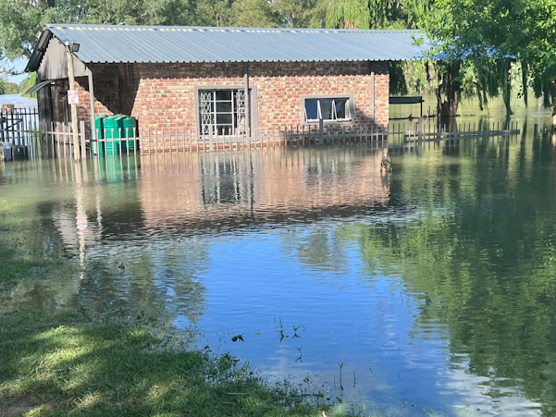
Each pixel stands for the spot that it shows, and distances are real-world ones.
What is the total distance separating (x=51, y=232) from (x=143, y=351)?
20.9ft

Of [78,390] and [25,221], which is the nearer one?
[78,390]

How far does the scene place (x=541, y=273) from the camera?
9278 mm

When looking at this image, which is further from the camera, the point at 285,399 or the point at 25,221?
the point at 25,221

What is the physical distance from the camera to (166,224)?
42.6 feet

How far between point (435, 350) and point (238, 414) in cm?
227

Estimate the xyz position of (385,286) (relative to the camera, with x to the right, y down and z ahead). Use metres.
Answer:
(1.34, 0.97, 8.93)

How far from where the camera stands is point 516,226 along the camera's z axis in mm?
12223

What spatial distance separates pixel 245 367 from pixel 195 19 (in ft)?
167

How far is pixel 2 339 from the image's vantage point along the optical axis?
6831mm

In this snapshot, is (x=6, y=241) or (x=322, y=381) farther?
(x=6, y=241)

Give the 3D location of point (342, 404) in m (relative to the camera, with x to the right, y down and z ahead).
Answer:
(0.50, 1.52, 5.54)

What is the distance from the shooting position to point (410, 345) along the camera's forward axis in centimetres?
686

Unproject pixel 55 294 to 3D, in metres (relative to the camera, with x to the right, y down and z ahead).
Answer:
(-2.66, 1.03, 8.59)

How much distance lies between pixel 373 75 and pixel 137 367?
27.3 meters

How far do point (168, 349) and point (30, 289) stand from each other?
2.86 meters

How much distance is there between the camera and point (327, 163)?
75.3 ft

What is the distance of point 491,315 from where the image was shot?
7621mm

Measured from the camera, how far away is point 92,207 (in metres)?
14.9

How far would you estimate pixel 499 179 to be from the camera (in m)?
18.1

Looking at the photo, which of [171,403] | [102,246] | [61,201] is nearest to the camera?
[171,403]

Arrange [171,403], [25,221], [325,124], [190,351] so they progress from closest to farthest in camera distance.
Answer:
[171,403] → [190,351] → [25,221] → [325,124]

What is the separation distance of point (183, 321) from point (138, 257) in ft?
10.2
